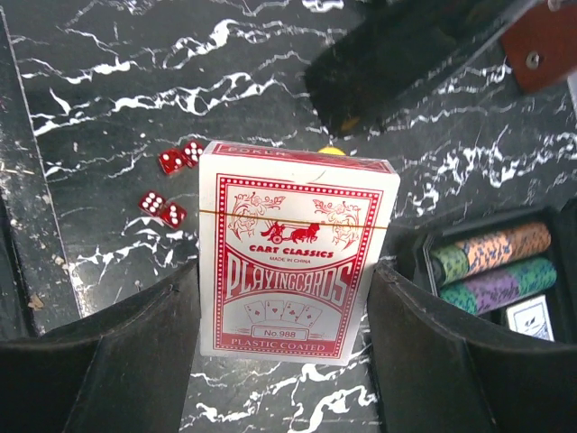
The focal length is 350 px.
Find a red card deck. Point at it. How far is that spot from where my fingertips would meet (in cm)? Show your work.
Where the fingertips would meet: pixel (285, 267), depth ≈ 14.9 cm
Red card deck: pixel (297, 253), depth ≈ 12.8 cm
Ahead = object depth - fingertip depth = 12.8 - 14.9 = -2.1 cm
Right of the fingertips ≈ 0.5 cm
Down from the fingertips ≈ -0.8 cm
Distance = √(ahead² + right² + down²) = √((-2.1)² + 0.5² + (-0.8)²) = 2.3 cm
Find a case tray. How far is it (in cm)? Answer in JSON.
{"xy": [540, 271], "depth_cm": 41.4}
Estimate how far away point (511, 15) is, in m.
0.234
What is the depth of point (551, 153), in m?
0.510
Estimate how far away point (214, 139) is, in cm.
33.6
